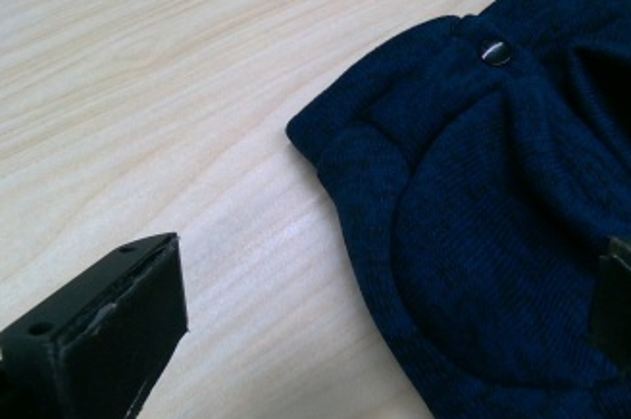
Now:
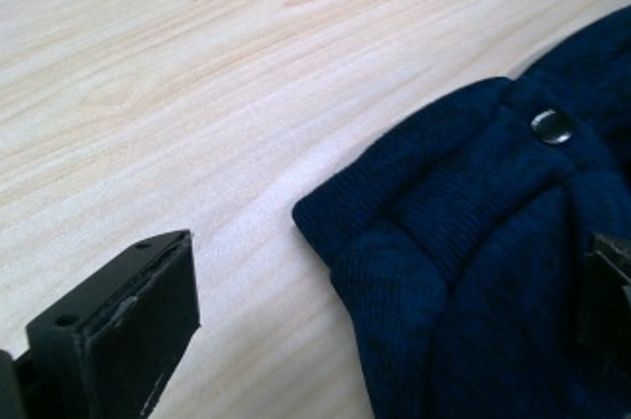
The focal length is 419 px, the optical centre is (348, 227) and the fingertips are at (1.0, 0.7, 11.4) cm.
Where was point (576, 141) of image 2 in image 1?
[515, 61]
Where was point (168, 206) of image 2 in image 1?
[185, 133]
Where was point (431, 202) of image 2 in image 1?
[394, 103]
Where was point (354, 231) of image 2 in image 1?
[334, 131]
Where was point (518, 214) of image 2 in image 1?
[465, 111]
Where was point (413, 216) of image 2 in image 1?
[379, 112]
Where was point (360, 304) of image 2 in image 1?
[340, 184]
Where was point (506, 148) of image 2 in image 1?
[456, 66]
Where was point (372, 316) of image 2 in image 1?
[349, 190]
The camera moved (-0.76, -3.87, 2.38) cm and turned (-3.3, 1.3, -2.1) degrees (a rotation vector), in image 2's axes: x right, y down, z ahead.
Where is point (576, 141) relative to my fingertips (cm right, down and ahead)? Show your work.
In image 1: (515, 61)
Lens distortion: small
With the camera's turn undone = (515, 61) rotated by (3.3, -1.3, 2.1) degrees = (514, 40)
Disparity in y = 40 - 141 = -101 px
Pixels from centre = 40 - 227 = -187 px
Depth = (focal length * move down - pixels from centre * move ahead) / disparity = (419 * (-3.87) - (-187) * 2.38) / (-101) = (-1621.53 - (-445.06)) / (-101) = -1176.47 / (-101) = 11.6 cm
Right of the camera = (x - centre x) * depth / focal length = (576 - 348) * 11.6 / 419 = 6.3 cm
Down from the camera = (y - centre y) * depth / focal length = (141 - 227) * 11.6 / 419 = -2.4 cm
From the fingertips = (right, down, depth) - fingertips = (6.3, -2.4, 11.6) - (1.0, 0.7, 11.4) = (5.3, -3.1, 0.2) cm
Between the fingers? no
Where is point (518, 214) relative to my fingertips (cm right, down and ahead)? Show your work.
In image 1: (465, 111)
Lens distortion: small
With the camera's turn undone = (465, 111) rotated by (3.3, -1.3, 2.1) degrees = (461, 90)
Disparity in y = 90 - 214 = -124 px
Pixels from centre = 90 - 227 = -137 px
Depth = (focal length * move down - pixels from centre * move ahead) / disparity = (419 * (-3.87) - (-137) * 2.38) / (-124) = (-1621.53 - (-326.06)) / (-124) = -1295.47 / (-124) = 10.4 cm
Right of the camera = (x - centre x) * depth / focal length = (518 - 348) * 10.4 / 419 = 4.2 cm
Down from the camera = (y - centre y) * depth / focal length = (214 - 227) * 10.4 / 419 = -0.3 cm
From the fingertips = (right, down, depth) - fingertips = (4.2, -0.3, 10.4) - (1.0, 0.7, 11.4) = (3.2, -1.0, -1.0) cm
Between the fingers? maybe
